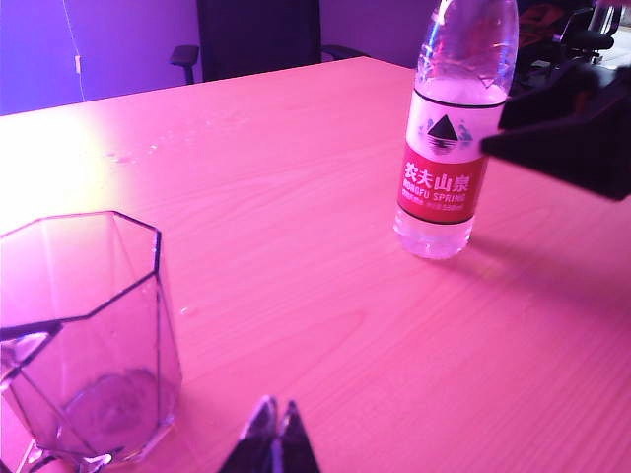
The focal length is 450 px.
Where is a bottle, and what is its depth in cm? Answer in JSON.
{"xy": [467, 54], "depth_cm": 26.9}
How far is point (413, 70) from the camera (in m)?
0.877
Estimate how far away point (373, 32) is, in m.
2.086
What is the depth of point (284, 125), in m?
0.610
